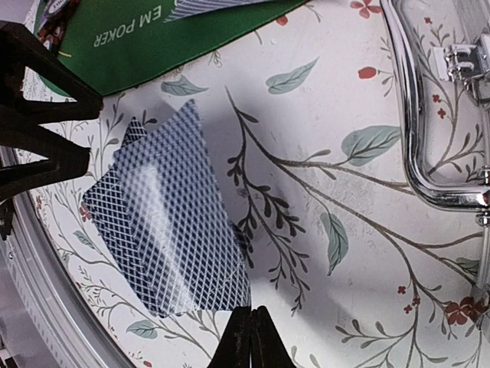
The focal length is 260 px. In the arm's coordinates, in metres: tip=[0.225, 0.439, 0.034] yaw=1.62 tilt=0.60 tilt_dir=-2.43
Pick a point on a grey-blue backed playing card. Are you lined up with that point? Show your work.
Grey-blue backed playing card: at (184, 237)
Spot straight below the gripper: (268, 295)
Offset right in the image ≈ -0.029 m
Offset up in the image ≈ 0.030 m
Image right, in the arm's axes = (cos(yaw), sin(yaw)) = (cos(1.62), sin(1.62)) = (-0.049, 0.999)
Image up, in the arm's axes = (-sin(yaw), cos(yaw)) = (-0.999, -0.049)
Move = offset right × image right + offset up × image up = -0.029 × (-0.049, 0.999) + 0.030 × (-0.999, -0.049) = (-0.029, -0.030) m
Target = tip + move = (0.225, 0.439) + (-0.029, -0.030) = (0.196, 0.409) m
Length of the move = √((-0.029)² + (-0.030)²) = 0.042 m
Lined up (within 0.02 m)? 0.042 ≥ 0.02, so no
